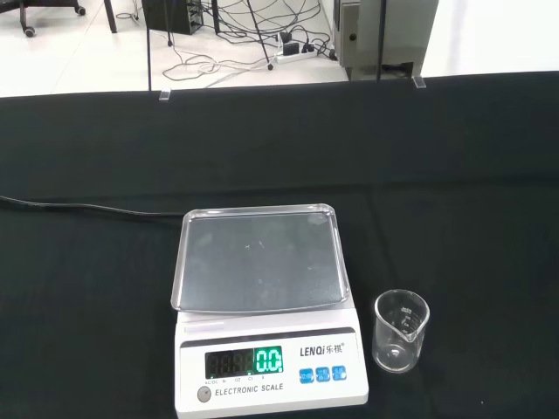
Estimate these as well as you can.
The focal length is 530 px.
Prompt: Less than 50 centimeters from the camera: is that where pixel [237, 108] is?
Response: no

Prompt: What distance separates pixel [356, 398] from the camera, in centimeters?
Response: 52.1 centimeters

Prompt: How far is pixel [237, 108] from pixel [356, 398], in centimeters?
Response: 61.6 centimeters

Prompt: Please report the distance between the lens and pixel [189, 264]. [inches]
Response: 22.9 inches

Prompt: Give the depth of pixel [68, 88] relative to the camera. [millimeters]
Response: 2611 millimeters

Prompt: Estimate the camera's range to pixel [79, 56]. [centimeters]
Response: 288.1 centimeters

